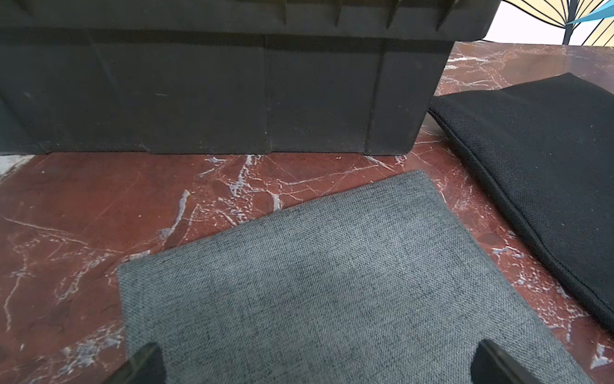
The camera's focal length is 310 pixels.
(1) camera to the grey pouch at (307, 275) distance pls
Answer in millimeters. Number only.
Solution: 191
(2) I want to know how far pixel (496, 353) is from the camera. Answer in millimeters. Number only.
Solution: 85
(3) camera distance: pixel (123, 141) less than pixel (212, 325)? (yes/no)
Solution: No
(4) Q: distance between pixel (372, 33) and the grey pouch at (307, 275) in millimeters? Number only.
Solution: 134
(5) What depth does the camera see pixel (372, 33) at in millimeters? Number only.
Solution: 163
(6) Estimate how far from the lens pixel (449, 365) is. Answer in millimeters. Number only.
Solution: 164
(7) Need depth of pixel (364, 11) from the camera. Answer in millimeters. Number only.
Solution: 151
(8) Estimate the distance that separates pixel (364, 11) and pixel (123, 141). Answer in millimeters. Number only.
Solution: 193
